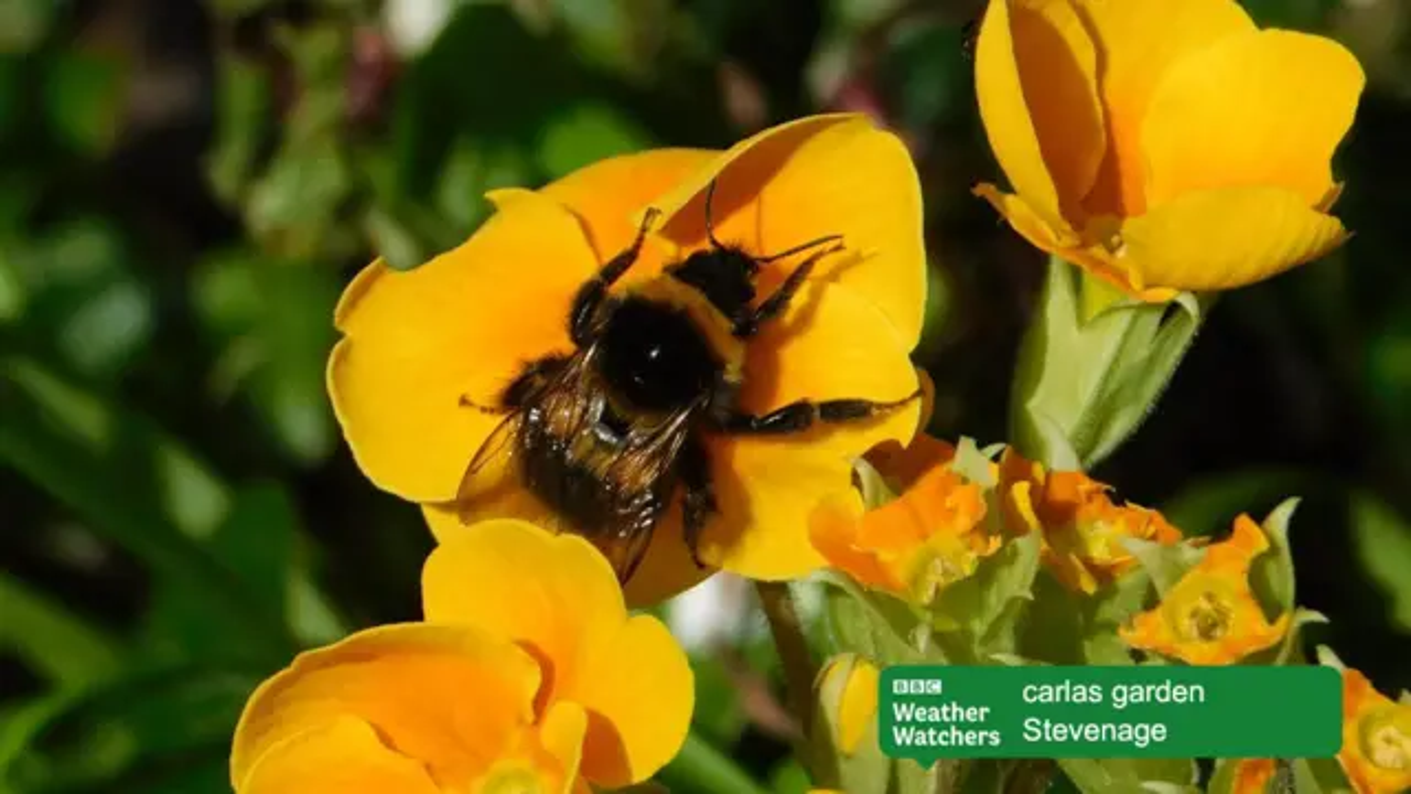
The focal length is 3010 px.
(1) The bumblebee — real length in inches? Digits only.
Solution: 1.0
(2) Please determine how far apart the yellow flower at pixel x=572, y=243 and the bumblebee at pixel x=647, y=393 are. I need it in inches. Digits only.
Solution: 0.4
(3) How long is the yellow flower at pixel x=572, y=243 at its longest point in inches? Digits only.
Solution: 1.3
